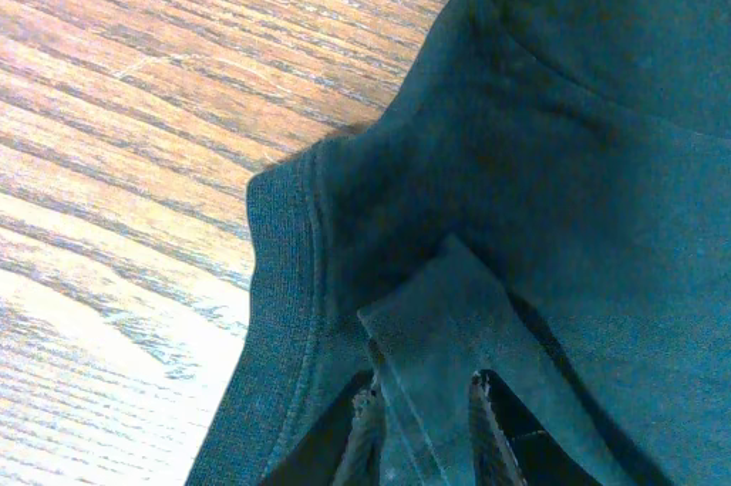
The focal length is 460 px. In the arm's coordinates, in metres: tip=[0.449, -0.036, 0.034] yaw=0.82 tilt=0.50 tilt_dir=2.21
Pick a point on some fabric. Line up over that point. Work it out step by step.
Fabric: pixel (625, 132)
Going straight down, the gripper lands at: (411, 354)
Offset right in the picture ≈ 0.064 m
Offset up in the picture ≈ 0.065 m
Picture right, in the arm's axes = (cos(yaw), sin(yaw)) = (cos(0.82), sin(0.82)) = (0.682, 0.731)
Picture up, in the arm's axes = (-sin(yaw), cos(yaw)) = (-0.731, 0.682)
Move = offset right × picture right + offset up × picture up = 0.064 × (0.682, 0.731) + 0.065 × (-0.731, 0.682) = (-0.004, 0.091) m
Goal = tip + move = (0.449, -0.036) + (-0.004, 0.091) = (0.445, 0.055) m
Length of the move = √((-0.004)² + 0.091²) = 0.091 m
Lined up already (within 0.02 m)? 0.091 ≥ 0.02, so no
